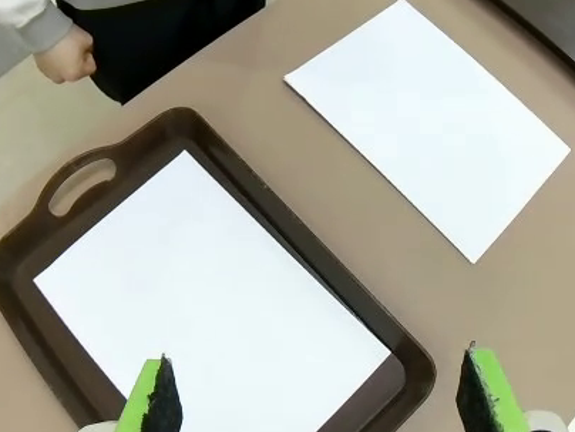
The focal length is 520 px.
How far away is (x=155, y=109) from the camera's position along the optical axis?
1.852 ft

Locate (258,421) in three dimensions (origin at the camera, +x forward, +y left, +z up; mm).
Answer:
(448, 28, -189)

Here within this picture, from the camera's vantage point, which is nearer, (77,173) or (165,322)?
(165,322)

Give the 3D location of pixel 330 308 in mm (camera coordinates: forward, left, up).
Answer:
(487, -41, -89)

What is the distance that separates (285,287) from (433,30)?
0.39m

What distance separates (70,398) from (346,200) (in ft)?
1.12

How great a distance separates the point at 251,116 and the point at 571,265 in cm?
40.2

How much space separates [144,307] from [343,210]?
8.83 inches

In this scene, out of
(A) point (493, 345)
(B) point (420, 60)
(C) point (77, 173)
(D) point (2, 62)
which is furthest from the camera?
(D) point (2, 62)

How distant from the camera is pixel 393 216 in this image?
53.0 centimetres

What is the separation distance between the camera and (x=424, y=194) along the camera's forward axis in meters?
0.54

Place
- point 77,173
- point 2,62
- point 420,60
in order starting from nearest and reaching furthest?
1. point 77,173
2. point 420,60
3. point 2,62

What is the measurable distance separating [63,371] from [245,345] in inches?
7.20

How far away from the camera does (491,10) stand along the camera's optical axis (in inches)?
25.33

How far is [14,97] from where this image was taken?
1.57 metres

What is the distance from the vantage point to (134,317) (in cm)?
47.6

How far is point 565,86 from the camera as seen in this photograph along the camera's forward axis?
60.6cm

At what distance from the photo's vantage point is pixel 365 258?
1.682ft

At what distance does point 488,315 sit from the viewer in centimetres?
49.6

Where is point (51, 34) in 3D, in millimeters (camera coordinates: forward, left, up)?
(574, 299, 226)

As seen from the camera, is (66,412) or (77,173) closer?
(66,412)

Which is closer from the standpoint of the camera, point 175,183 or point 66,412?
point 66,412

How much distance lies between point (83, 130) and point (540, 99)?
136.6cm
